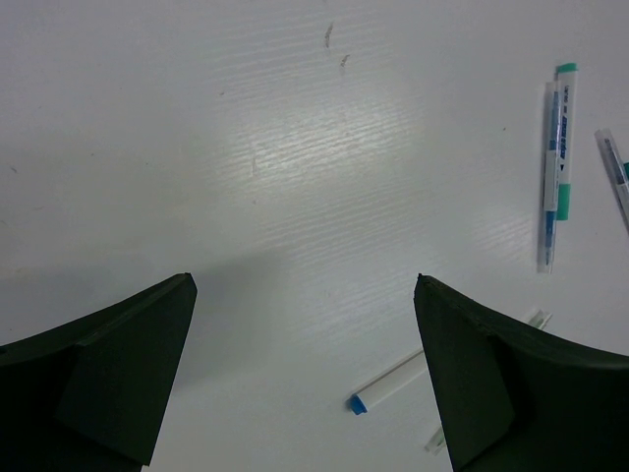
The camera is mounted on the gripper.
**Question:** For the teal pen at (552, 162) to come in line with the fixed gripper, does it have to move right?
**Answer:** no

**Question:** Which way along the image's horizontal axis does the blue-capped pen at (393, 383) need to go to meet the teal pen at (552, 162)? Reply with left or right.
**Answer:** right

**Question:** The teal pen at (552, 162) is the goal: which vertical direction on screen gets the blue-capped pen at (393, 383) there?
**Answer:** up

